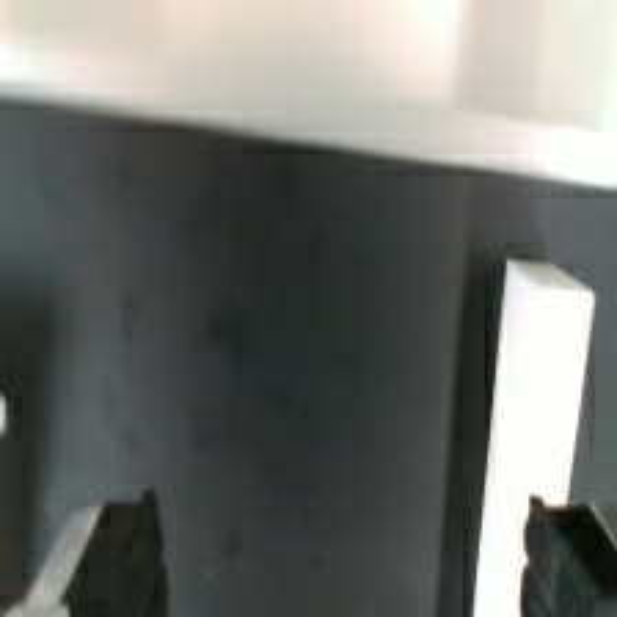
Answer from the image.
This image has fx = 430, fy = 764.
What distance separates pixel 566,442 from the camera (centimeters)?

18.2

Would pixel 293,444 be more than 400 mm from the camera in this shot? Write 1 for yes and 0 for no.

0

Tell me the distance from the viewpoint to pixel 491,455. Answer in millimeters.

208

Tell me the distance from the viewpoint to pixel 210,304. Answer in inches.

7.7

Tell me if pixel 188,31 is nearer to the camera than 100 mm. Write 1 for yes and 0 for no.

0

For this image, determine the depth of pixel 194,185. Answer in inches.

7.4

